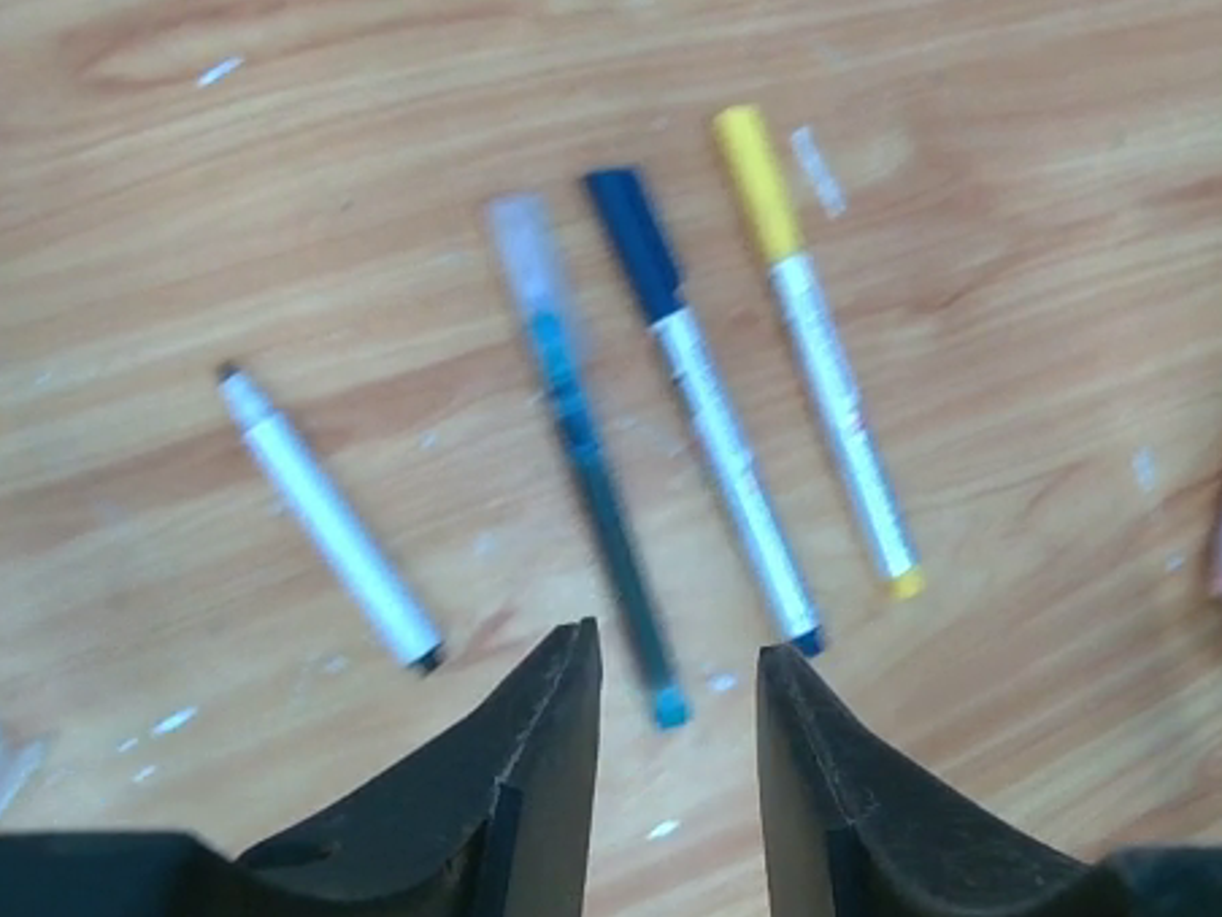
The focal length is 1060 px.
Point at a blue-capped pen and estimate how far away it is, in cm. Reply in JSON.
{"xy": [617, 190], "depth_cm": 26.8}
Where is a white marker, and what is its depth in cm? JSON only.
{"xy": [269, 436], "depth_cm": 24.3}
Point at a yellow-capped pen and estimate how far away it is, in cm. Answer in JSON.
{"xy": [755, 171], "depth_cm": 28.1}
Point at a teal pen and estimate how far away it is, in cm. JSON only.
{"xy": [520, 231], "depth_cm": 26.7}
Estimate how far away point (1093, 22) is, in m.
0.330
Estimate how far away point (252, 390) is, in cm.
24.4
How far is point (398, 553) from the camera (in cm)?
26.1
